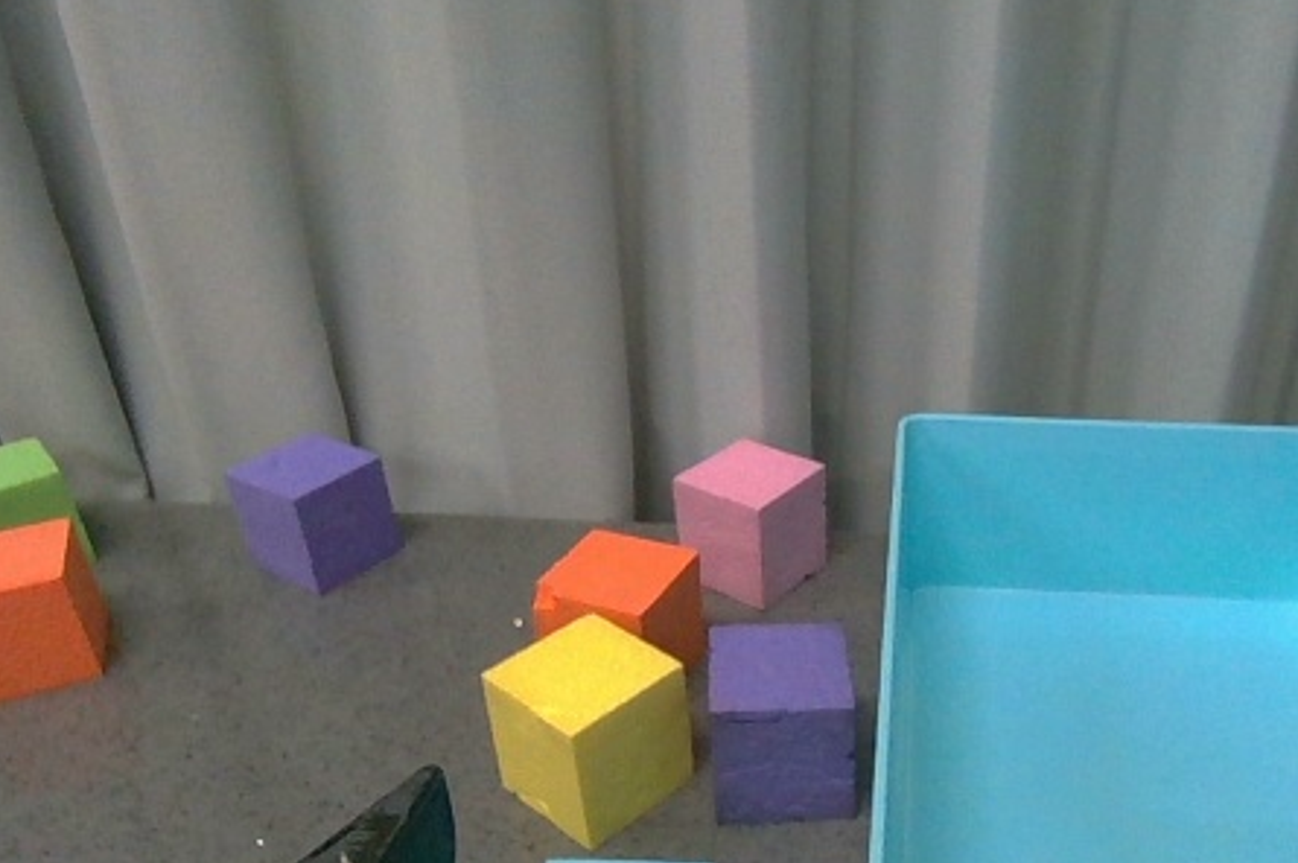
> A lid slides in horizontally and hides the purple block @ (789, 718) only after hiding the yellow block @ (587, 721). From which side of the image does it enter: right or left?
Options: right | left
left
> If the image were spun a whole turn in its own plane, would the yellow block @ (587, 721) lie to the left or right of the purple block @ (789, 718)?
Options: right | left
left
